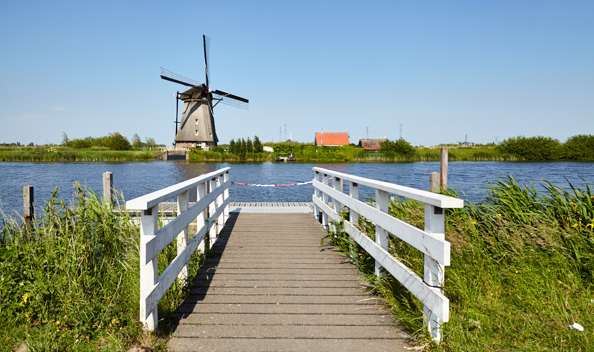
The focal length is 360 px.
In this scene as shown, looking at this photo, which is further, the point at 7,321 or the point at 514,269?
the point at 514,269

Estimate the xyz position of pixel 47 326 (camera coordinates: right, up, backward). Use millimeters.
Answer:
(-1884, -1137, -2750)

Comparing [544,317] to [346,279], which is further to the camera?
[346,279]

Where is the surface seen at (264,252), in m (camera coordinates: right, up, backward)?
(-0.49, -1.13, -5.36)

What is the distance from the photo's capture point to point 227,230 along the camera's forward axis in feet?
22.8

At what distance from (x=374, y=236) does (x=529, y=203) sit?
2740 mm

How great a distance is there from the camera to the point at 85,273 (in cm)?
326

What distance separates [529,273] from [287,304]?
94.2 inches

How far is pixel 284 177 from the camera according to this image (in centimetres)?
3014

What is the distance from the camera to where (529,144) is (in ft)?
161

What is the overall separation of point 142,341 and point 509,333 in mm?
2683

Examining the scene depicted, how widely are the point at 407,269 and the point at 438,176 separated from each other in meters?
4.03

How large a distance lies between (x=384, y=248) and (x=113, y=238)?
9.85 ft

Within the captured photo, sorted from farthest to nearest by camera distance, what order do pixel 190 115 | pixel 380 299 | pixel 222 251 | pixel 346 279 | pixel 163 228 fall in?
pixel 190 115
pixel 222 251
pixel 346 279
pixel 380 299
pixel 163 228

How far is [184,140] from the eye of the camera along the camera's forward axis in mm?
54281

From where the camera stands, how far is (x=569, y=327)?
272cm

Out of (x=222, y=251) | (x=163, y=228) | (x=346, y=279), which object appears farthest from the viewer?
(x=222, y=251)

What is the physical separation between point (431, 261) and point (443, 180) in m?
6.00

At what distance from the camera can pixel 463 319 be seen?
113 inches

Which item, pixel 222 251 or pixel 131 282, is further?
pixel 222 251

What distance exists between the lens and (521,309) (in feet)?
10.1

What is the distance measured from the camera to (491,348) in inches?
98.7

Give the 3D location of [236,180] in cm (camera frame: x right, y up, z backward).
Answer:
(-464, -34, -2784)
